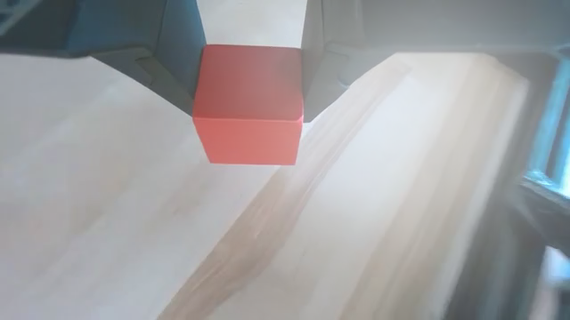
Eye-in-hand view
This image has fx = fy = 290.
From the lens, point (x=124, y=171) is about 122mm away.
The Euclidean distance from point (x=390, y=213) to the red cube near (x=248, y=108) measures 91mm.
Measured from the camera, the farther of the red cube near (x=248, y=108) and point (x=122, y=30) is the red cube near (x=248, y=108).
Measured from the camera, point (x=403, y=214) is 137mm away.
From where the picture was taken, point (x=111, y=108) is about 133mm away.
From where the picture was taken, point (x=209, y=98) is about 82mm away.
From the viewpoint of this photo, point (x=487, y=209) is 142mm away.
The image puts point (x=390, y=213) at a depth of 136mm.
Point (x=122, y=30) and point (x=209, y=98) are 32mm apart.
